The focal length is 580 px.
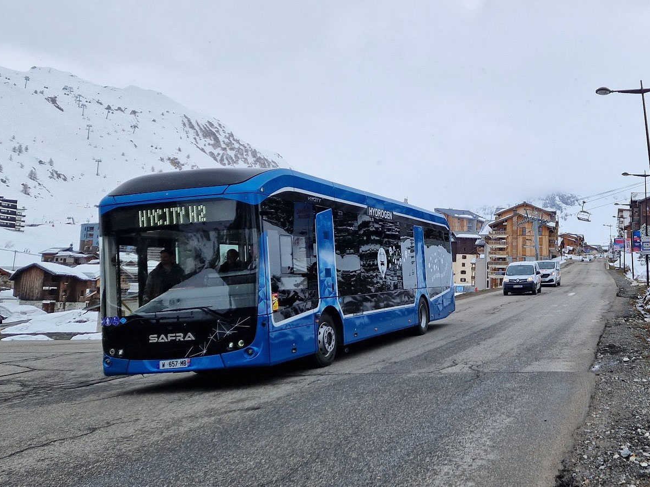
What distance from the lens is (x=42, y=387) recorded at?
9092mm

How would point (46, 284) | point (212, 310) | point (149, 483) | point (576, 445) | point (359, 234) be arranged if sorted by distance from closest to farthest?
point (149, 483) < point (576, 445) < point (212, 310) < point (359, 234) < point (46, 284)

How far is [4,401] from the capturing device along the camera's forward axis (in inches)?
313

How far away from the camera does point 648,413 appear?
608 cm

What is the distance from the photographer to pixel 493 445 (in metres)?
5.03

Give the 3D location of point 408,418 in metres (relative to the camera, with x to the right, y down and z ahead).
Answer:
(0.85, 1.78, 5.89)

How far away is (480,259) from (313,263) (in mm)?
55594

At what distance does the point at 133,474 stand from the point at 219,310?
345 cm

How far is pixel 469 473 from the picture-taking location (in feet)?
14.2

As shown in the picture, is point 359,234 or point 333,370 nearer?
point 333,370

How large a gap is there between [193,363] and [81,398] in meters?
1.72

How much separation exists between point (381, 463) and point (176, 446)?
184 cm

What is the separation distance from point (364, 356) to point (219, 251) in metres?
4.32

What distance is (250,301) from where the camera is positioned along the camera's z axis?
773 centimetres

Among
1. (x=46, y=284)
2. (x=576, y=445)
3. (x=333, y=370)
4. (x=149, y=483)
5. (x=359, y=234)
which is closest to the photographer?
(x=149, y=483)

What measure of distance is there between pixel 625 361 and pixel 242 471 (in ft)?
25.1

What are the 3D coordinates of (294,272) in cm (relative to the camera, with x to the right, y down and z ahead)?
(-46, 43, 869)

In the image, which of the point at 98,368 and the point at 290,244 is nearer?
the point at 290,244

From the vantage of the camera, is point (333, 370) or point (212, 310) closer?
point (212, 310)

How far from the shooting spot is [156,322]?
7.80m

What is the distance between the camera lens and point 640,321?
17346mm

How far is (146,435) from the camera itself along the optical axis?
550 centimetres

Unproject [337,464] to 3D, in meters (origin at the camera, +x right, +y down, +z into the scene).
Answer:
(0.10, 1.72, 4.49)
